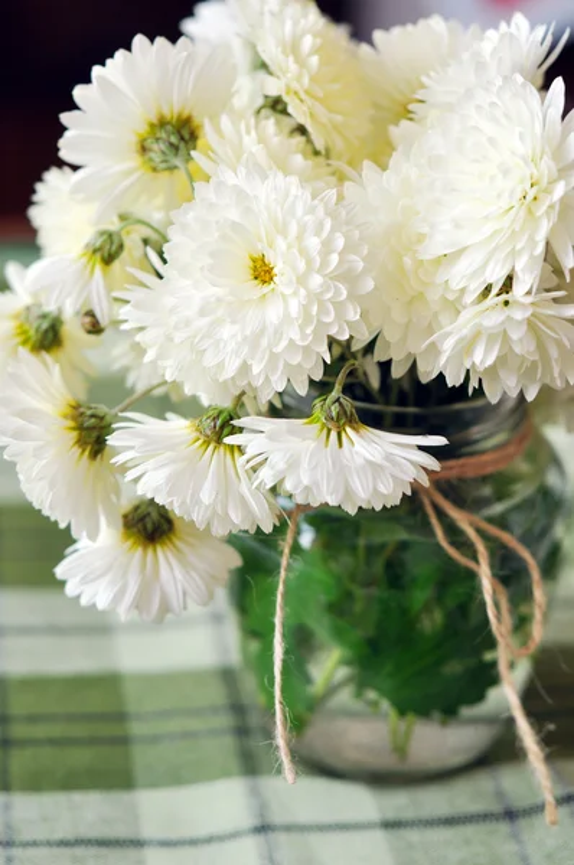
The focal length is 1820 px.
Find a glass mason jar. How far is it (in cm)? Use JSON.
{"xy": [404, 606], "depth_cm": 50.9}
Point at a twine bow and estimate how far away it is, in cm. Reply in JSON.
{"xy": [488, 590], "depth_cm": 47.7}
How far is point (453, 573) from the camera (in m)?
0.507
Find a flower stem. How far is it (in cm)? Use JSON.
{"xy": [328, 673], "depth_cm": 52.8}
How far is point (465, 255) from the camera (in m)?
0.434
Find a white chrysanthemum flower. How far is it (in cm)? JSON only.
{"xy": [260, 281], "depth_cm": 43.4}
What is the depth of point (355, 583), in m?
0.510
